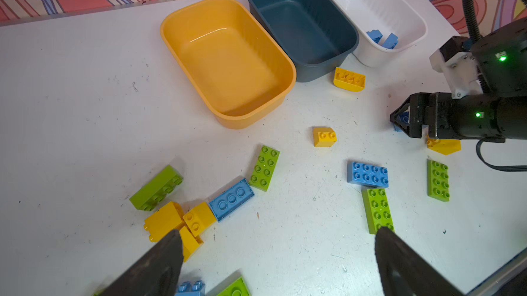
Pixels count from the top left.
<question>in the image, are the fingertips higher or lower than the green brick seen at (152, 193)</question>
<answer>lower</answer>
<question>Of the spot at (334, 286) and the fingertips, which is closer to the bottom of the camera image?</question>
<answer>the spot at (334, 286)</answer>
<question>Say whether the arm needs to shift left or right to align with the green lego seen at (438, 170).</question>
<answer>right</answer>
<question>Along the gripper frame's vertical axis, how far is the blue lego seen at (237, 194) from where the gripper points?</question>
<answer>down: 13.7 cm</answer>
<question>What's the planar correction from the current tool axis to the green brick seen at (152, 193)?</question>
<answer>left: 17.1 cm, then down: 11.3 cm</answer>
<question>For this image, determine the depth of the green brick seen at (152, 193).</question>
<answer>about 27.9 cm</answer>
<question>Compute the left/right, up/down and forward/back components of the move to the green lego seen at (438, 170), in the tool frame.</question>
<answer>right: 29.8 cm, then down: 14.0 cm, then forward: 22.7 cm</answer>
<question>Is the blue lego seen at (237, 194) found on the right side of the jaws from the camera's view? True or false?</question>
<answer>false</answer>
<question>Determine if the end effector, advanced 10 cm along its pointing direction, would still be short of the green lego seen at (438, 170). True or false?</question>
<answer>true</answer>
